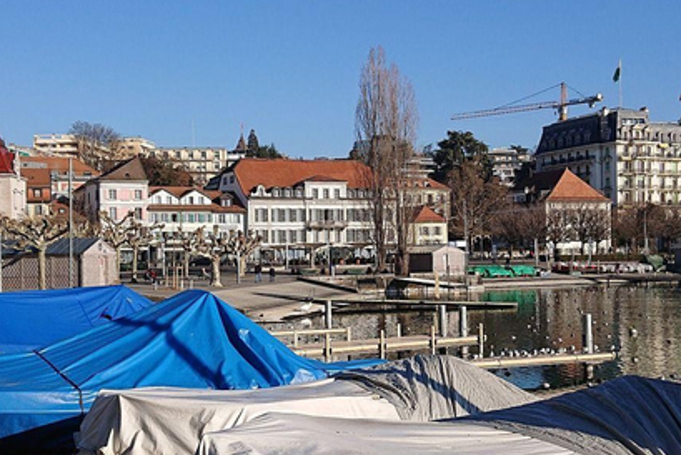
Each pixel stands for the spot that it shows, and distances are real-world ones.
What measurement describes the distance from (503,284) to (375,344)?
166 feet

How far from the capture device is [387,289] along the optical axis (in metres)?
68.7

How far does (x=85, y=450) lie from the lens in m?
9.33

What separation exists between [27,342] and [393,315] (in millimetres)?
44031

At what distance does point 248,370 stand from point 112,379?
73.4 inches

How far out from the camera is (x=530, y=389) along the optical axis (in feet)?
98.1

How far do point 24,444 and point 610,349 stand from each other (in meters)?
30.8

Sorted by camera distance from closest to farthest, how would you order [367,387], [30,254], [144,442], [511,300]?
[144,442] < [367,387] < [30,254] < [511,300]

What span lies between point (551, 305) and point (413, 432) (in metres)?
57.4

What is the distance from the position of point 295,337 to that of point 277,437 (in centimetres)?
2572

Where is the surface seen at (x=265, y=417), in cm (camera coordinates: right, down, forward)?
(-59, 149, 786)

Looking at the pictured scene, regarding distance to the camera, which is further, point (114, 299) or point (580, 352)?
point (580, 352)

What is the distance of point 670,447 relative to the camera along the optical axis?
762cm

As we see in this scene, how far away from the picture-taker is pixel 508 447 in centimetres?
748

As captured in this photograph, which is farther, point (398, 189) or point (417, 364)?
point (398, 189)

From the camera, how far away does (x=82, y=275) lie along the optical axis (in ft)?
145

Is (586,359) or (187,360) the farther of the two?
(586,359)

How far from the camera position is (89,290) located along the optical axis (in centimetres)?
1688

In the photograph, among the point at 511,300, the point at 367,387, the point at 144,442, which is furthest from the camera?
the point at 511,300

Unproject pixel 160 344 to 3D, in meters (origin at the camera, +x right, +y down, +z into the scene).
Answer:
(-2.16, 1.40, 11.91)

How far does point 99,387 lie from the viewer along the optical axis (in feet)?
35.7

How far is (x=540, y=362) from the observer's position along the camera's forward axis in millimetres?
29517

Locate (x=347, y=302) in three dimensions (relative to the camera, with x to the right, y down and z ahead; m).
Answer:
(0.38, 4.66, 62.73)
